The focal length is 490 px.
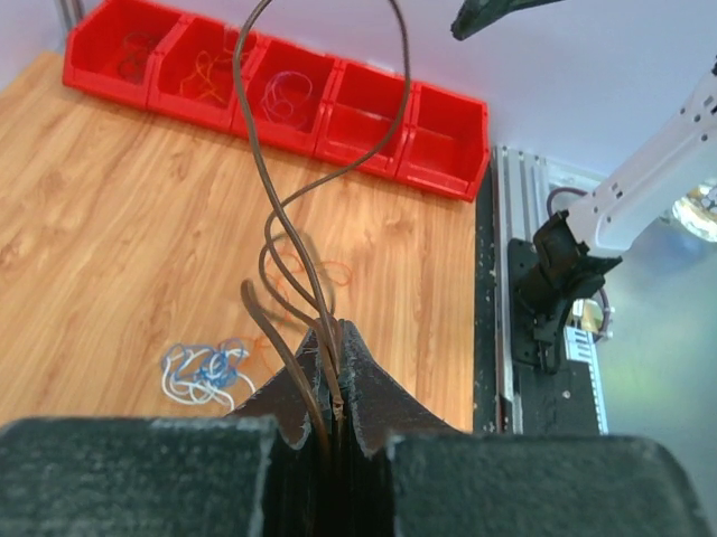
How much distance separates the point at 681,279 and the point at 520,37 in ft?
1.449

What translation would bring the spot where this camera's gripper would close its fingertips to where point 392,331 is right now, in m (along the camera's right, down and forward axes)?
(0.049, 0.058, 0.441)

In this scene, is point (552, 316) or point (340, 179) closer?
point (552, 316)

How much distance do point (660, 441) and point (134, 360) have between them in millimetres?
611

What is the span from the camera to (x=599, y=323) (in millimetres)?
662

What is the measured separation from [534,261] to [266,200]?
389 mm

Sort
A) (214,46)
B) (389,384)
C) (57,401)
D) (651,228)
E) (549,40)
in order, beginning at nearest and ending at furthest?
(389,384) < (57,401) < (549,40) < (214,46) < (651,228)

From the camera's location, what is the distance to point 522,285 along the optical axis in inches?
25.50

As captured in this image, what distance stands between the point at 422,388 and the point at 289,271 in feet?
0.697

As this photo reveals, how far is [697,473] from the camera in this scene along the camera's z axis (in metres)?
0.575

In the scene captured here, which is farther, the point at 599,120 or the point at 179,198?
the point at 599,120

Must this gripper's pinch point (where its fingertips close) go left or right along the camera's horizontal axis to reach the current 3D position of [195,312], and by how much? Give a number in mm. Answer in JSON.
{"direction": "left", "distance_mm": 177}

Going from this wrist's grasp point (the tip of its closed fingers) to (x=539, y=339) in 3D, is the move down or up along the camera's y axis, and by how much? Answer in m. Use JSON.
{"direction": "down", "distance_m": 0.071}

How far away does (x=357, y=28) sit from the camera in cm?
72.2

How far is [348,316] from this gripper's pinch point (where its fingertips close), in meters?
0.440

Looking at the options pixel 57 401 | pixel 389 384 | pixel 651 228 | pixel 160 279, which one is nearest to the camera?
pixel 389 384

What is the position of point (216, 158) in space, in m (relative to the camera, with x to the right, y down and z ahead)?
(-0.201, -0.156, 0.680)

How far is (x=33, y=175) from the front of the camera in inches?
23.21

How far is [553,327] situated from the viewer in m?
0.632

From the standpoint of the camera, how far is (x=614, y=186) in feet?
1.654

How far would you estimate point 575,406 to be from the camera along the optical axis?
58.3 cm

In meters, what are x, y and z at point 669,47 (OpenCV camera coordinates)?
(0.430, -0.306, 0.685)

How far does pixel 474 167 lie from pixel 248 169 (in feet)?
1.075

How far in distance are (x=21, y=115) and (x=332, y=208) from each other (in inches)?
17.46

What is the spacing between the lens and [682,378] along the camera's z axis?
0.650 m

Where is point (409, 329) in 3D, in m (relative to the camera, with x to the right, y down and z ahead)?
(0.062, 0.075, 0.597)

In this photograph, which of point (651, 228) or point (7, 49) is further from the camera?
point (651, 228)
